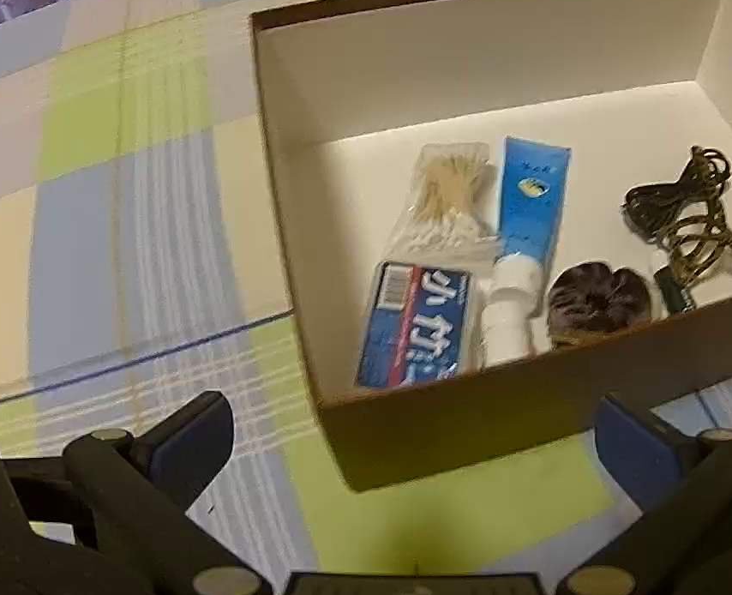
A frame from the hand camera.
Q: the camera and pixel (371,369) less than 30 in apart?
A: yes
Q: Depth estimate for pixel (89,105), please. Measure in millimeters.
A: 483 mm.
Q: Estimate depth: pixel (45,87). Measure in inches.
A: I'd say 19.8 in.
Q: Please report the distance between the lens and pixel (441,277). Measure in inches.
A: I'd say 13.2 in.
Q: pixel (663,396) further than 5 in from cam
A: yes
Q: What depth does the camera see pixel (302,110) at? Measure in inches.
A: Its depth is about 15.9 in.
